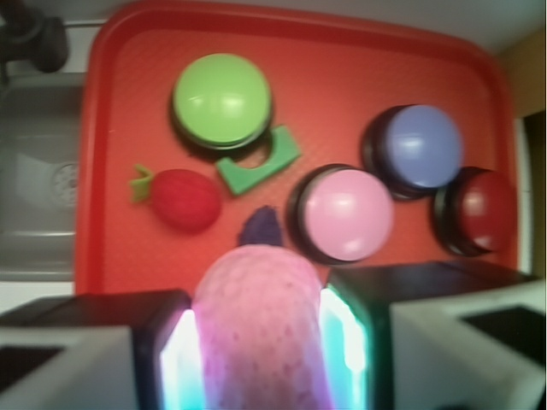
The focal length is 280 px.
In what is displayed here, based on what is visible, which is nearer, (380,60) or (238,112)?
(238,112)

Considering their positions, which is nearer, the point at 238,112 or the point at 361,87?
the point at 238,112

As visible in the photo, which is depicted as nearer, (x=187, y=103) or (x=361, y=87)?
(x=187, y=103)

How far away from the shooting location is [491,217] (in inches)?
9.30

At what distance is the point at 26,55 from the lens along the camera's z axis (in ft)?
0.660

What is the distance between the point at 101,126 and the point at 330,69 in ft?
0.661

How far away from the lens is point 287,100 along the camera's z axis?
0.244 metres

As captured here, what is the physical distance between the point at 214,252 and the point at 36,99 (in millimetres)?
204

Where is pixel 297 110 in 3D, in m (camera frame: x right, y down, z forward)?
(0.032, -0.086, 0.245)

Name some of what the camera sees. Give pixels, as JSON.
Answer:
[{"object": "ball", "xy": [261, 329]}]

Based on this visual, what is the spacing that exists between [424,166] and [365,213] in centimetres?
6.6

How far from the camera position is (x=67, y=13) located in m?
0.219

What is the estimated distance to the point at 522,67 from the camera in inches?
9.85

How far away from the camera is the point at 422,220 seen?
0.258 m

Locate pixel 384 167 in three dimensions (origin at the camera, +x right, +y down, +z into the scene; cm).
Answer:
(10.3, -3.4, 23.2)

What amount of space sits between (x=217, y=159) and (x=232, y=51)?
9.7cm

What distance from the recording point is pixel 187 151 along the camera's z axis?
0.232 meters

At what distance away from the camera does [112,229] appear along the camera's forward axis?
0.736 ft
